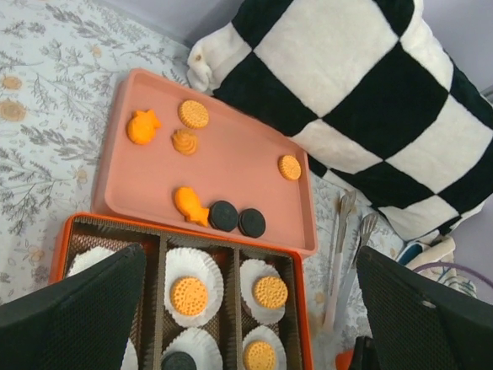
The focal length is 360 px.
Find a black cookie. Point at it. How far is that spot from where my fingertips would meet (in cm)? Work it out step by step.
Where the fingertips would meet: at (251, 251), depth ≈ 14.9 cm
Black cookie: at (222, 214), depth ≈ 51.4 cm
Ahead = object depth − fingertip depth = 51.4 − 14.9 = 36.5 cm
Right of the fingertips ≈ -4.7 cm
Down from the fingertips ≈ -0.7 cm
Distance = √(ahead² + right² + down²) = √(36.5² + (-4.7)² + (-0.7)²) = 36.8 cm
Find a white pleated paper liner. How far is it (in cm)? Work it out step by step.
Position in the image: (189, 261)
Edge pixels: (193, 326), (195, 249)
Size in pixels = √((195 − 193)² + (326 − 249)²) = 77 px
Physical size ≈ 9.7 cm
Distance = focal length × physical size / size in pixels = 360 × 9.7 / 77 = 45.4 cm
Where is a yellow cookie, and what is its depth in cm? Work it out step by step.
Position in the image: (189, 294)
Edge pixels: (189, 276), (189, 315)
Size in pixels = 315 − 276 = 39 px
Physical size ≈ 4.7 cm
Distance = focal length × physical size / size in pixels = 360 × 4.7 / 39 = 43.4 cm
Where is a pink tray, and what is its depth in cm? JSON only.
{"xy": [232, 173], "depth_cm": 56.9}
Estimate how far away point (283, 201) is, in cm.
61.8
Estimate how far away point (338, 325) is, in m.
0.62
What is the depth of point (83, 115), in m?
0.47
